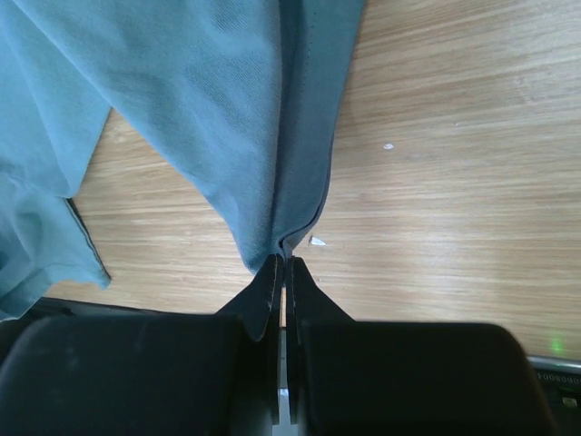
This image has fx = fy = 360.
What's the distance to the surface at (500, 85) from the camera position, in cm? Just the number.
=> 13.4
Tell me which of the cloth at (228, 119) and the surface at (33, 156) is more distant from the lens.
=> surface at (33, 156)
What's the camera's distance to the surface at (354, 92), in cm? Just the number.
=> 15.4
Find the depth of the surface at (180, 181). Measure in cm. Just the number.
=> 22.7
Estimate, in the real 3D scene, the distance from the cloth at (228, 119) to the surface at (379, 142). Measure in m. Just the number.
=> 0.070
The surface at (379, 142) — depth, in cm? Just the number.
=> 16.6
